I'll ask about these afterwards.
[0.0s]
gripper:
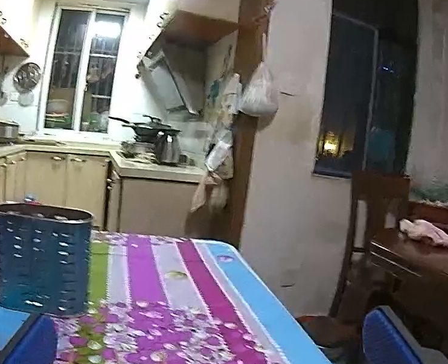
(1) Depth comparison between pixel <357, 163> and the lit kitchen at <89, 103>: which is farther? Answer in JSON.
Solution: {"result": "lit kitchen at <89, 103>"}
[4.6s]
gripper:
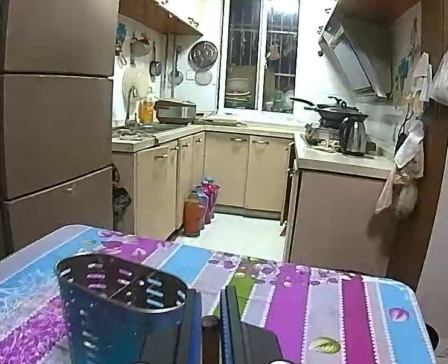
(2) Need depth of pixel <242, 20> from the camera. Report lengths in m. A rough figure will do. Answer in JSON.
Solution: {"result_m": 3.5}
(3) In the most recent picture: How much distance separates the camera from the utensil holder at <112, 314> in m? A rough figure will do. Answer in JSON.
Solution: {"result_m": 0.3}
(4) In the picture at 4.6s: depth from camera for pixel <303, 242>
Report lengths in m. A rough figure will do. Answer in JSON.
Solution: {"result_m": 1.8}
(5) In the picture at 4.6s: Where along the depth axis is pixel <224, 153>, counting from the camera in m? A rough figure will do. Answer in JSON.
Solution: {"result_m": 3.2}
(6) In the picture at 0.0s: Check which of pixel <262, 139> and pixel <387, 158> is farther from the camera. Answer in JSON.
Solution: {"result": "pixel <387, 158>"}
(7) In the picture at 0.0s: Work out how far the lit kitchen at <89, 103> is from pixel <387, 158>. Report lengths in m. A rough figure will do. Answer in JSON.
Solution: {"result_m": 2.9}
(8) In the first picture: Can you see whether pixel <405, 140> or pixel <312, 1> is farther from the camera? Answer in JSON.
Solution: {"result": "pixel <405, 140>"}
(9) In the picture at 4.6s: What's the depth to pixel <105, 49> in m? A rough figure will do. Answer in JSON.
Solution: {"result_m": 1.3}
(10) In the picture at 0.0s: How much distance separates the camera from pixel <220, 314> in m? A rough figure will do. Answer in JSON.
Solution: {"result_m": 0.6}
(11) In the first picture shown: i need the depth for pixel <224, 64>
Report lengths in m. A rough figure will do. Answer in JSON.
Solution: {"result_m": 2.2}
